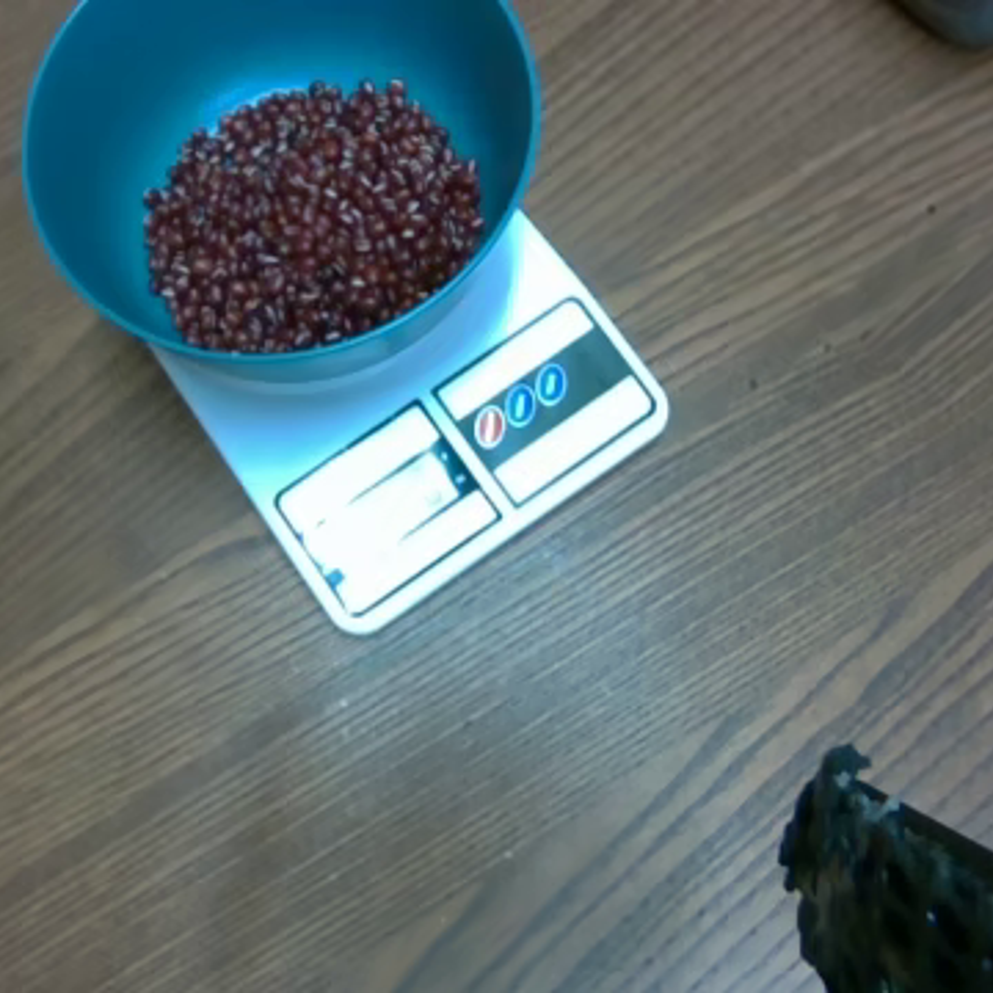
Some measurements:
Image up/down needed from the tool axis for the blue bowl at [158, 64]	up
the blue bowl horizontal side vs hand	left
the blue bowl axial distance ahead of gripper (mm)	301
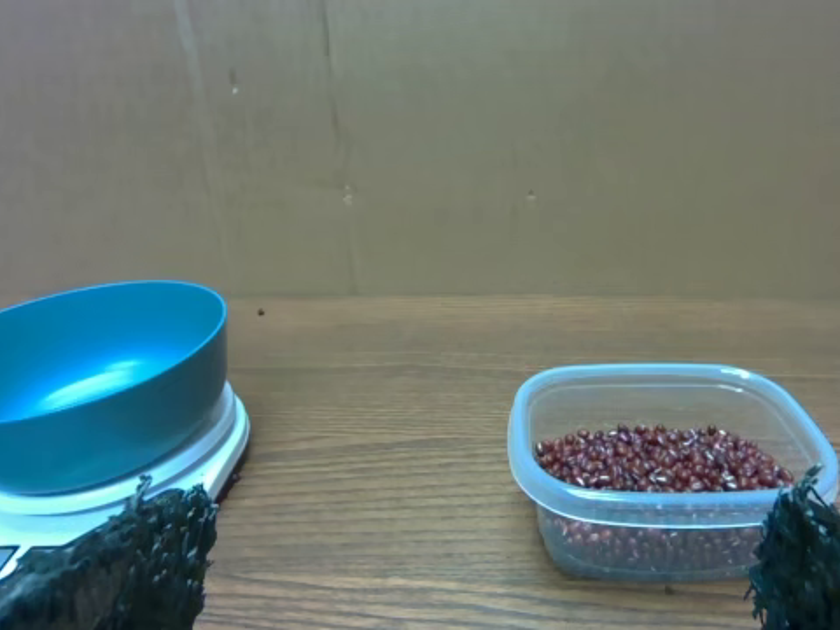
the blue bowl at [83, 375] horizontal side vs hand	left
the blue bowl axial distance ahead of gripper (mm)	267
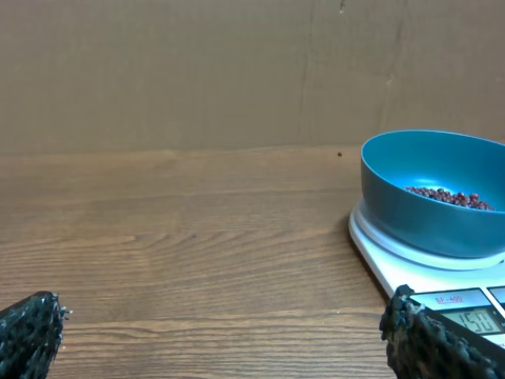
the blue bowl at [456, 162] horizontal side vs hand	right
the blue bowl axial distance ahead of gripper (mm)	293
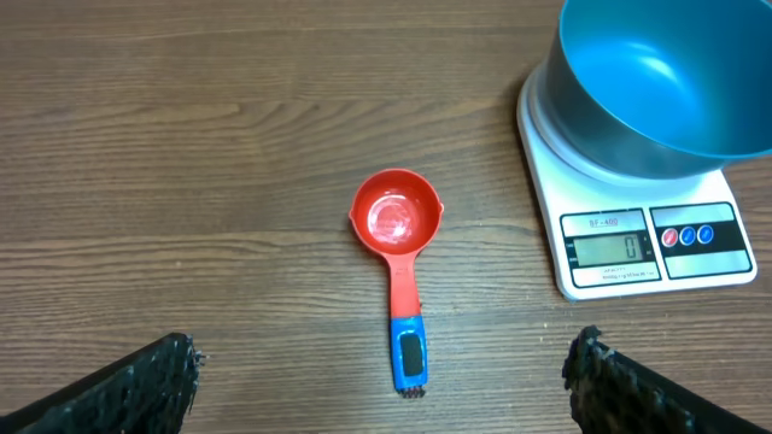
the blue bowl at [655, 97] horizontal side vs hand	right
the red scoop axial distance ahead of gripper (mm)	203
